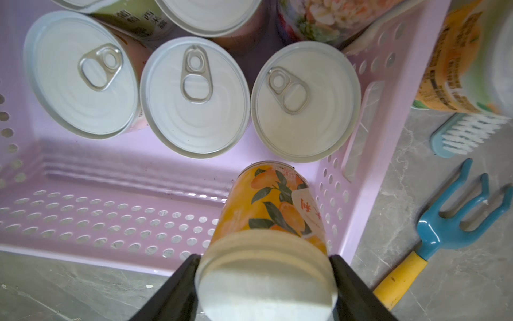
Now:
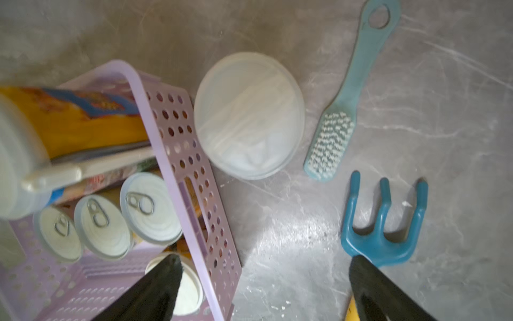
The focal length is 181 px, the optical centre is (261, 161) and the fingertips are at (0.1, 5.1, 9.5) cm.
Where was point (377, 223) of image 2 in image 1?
[461, 211]
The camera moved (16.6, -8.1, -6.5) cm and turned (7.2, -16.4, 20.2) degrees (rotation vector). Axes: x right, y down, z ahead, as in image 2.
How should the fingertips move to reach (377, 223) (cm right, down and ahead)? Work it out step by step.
In image 1: (461, 211)
Lens distortion: small
Without the rotation = (461, 211) rotated by (-7.2, 16.4, -20.2) degrees = (661, 142)
Shift in x = 661 − 377 = 284 px
Pixels from centre = 661 − 261 = 400 px
Depth = (focal length × move right − pixels from centre × move ahead) ÷ shift = (181 × 16.6 − 400 × (-6.5)) ÷ 284 = (3004.6 − (-2600)) ÷ 284 = 5604.6 ÷ 284 = 19.7 cm
Right of the camera ≈ 12.7 cm
Down from the camera ≈ 6.4 cm
From the fingertips = (right, down, depth) − fingertips = (12.7, 6.4, 19.7) − (0.1, 5.1, 9.5) = (12.6, 1.3, 10.2) cm
Between the fingers? no
